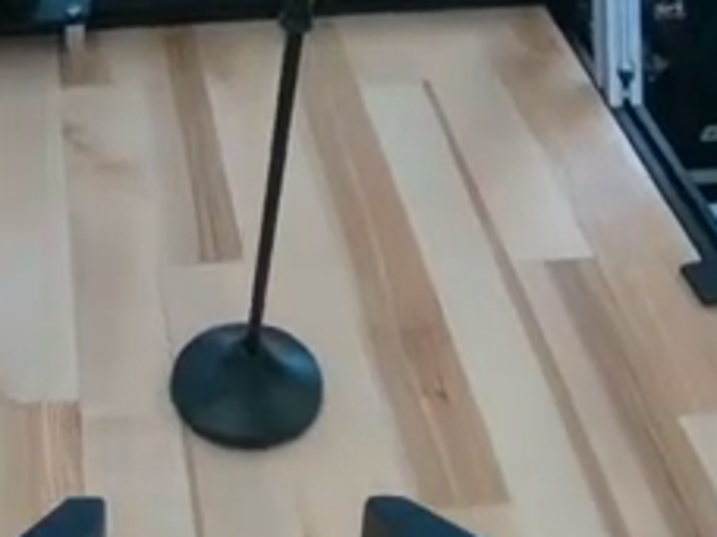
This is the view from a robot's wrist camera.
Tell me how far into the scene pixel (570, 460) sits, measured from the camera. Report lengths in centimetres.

~46.9 cm

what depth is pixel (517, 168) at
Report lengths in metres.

~0.614 m

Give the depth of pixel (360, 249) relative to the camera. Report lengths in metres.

~0.547 m

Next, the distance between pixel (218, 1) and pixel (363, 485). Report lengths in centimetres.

~37.3 cm

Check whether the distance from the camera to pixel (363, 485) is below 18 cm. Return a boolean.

false

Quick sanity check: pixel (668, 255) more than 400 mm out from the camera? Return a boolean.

true

